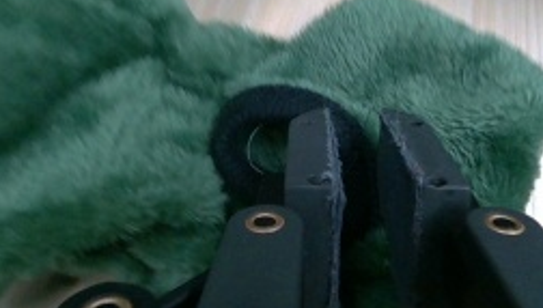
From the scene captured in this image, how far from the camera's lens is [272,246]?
2.58 inches

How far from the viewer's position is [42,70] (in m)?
0.103

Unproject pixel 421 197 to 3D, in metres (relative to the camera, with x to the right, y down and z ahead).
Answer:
(0.024, 0.007, 0.074)

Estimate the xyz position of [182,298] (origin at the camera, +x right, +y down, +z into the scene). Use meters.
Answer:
(-0.012, 0.019, 0.065)

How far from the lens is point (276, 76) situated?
0.339ft

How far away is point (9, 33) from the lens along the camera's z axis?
9.9 cm

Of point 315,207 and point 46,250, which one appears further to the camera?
point 46,250

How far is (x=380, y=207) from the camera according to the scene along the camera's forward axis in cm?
9.6

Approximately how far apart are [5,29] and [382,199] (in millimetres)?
84

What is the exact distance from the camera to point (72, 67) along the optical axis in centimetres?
10.7

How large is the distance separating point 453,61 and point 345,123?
29 mm

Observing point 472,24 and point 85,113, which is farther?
point 472,24

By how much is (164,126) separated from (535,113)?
0.080 meters

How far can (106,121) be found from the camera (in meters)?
0.108

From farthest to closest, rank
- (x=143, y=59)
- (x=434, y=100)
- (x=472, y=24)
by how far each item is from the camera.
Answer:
(x=472, y=24) > (x=143, y=59) > (x=434, y=100)

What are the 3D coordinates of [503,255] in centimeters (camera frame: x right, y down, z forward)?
(3.1, 1.4, 6.2)

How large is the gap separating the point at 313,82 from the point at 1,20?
6.5 centimetres

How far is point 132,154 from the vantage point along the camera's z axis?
0.106 metres

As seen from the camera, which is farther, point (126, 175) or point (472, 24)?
point (472, 24)

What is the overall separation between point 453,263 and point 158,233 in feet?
0.183

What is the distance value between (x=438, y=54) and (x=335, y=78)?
24 millimetres

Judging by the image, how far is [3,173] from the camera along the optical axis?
0.332ft

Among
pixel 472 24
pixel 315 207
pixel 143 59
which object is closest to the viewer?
pixel 315 207
